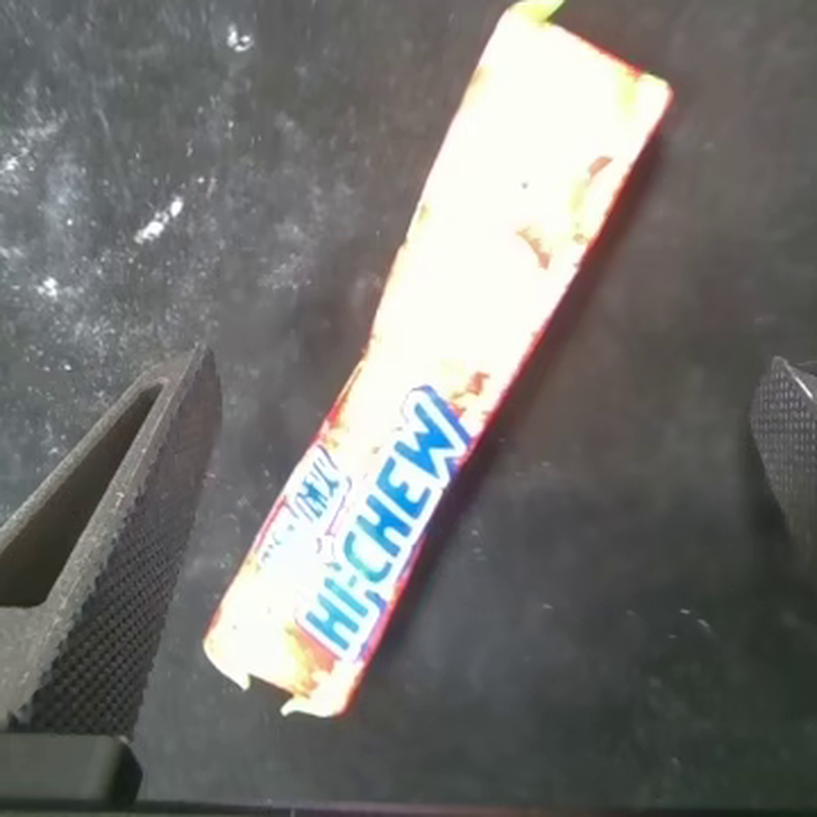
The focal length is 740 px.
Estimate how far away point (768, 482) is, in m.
0.142
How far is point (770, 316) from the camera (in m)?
0.136
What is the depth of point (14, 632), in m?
0.074
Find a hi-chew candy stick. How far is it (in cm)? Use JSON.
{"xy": [559, 114], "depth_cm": 11.7}
